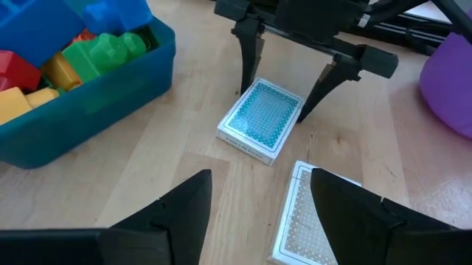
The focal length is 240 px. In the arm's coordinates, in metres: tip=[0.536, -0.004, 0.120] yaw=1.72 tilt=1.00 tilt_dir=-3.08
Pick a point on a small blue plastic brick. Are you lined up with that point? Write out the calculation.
Small blue plastic brick: at (41, 25)
Spot straight below the gripper: (231, 237)
Offset right in the picture ≈ -0.167 m
Offset up in the picture ≈ 0.133 m
Picture right, in the arm's axes = (cos(yaw), sin(yaw)) = (cos(1.72), sin(1.72)) = (-0.149, 0.989)
Picture up, in the arm's axes = (-sin(yaw), cos(yaw)) = (-0.989, -0.149)
Move = offset right × picture right + offset up × picture up = -0.167 × (-0.149, 0.989) + 0.133 × (-0.989, -0.149) = (-0.107, -0.185) m
Target = tip + move = (0.536, -0.004) + (-0.107, -0.185) = (0.429, -0.189) m
Distance to move = √((-0.107)² + (-0.185)²) = 0.214 m
Lined up (within 0.02 m)? 0.214 ≥ 0.02, so no
